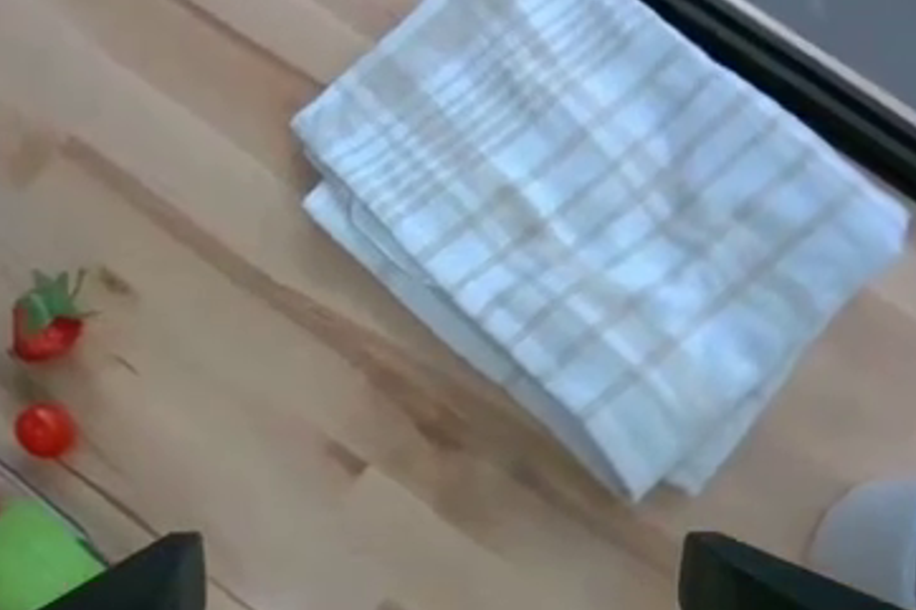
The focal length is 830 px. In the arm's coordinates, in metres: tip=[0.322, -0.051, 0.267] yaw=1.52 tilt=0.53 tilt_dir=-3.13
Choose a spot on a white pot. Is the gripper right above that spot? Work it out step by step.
White pot: pixel (876, 535)
Where the gripper would land: (431, 566)
Gap right in the picture ≈ 0.183 m
Gap up in the picture ≈ 0.013 m
Picture right, in the arm's axes = (cos(yaw), sin(yaw)) = (cos(1.52), sin(1.52)) = (0.051, 0.999)
Picture up, in the arm's axes = (-sin(yaw), cos(yaw)) = (-0.999, 0.051)
Move = gap right × picture right + gap up × picture up = 0.183 × (0.051, 0.999) + 0.013 × (-0.999, 0.051) = (-0.004, 0.183) m
Target = tip + move = (0.322, -0.051) + (-0.004, 0.183) = (0.318, 0.132) m
Length of the move = √((-0.004)² + 0.183²) = 0.183 m
Lined up (within 0.02 m)? 0.183 ≥ 0.02, so no
